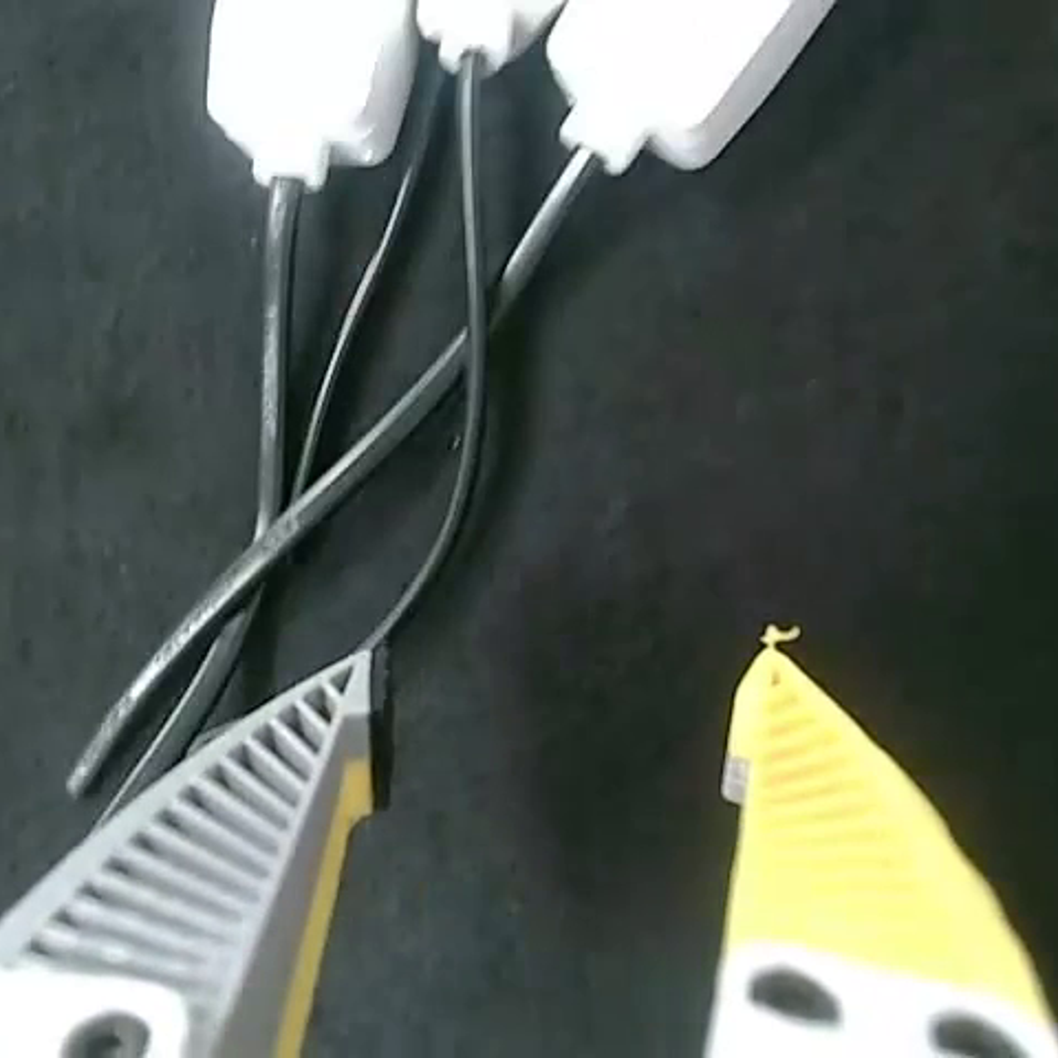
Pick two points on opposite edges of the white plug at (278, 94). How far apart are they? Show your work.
Physical size ≈ 3.2 cm
Opposite edges: (208, 94), (408, 94)
Size in the image = 408 - 208 = 200 px
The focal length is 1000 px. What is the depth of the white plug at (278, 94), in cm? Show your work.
Distance from the camera = focal length × physical size / size in the image = 1000 × 3.2 / 200 = 16.0 cm
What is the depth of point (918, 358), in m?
0.143
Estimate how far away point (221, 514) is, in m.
0.169
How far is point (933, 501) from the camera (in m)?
0.139
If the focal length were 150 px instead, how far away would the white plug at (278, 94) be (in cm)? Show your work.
Distance from the camera = focal length × physical size / size in the image = 150 × 3.2 / 200 = 2.4 cm
